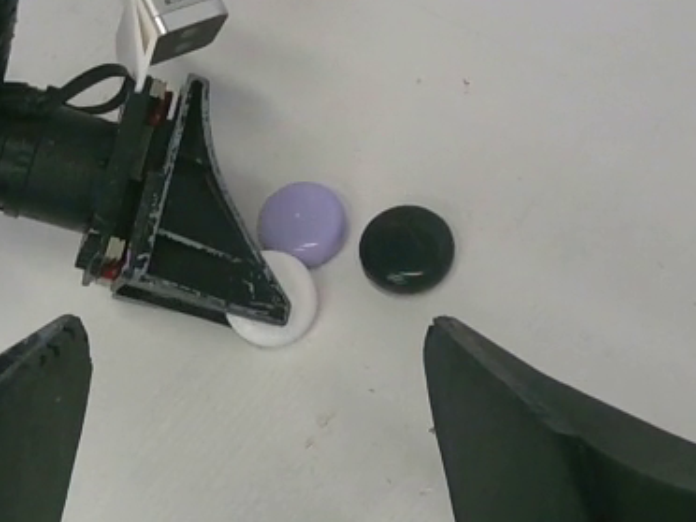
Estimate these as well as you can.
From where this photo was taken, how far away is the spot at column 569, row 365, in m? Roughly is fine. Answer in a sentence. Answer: The spot at column 569, row 365 sits 0.36m from the camera.
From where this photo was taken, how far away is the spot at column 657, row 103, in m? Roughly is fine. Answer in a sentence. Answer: The spot at column 657, row 103 sits 0.42m from the camera.
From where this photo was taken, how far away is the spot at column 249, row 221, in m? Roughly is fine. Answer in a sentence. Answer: The spot at column 249, row 221 sits 0.42m from the camera.
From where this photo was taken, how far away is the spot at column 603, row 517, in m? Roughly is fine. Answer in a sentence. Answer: The spot at column 603, row 517 sits 0.08m from the camera.
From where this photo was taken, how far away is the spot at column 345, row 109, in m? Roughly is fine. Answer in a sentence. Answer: The spot at column 345, row 109 sits 0.45m from the camera.
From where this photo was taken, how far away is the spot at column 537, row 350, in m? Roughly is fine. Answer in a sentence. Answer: The spot at column 537, row 350 sits 0.37m from the camera.
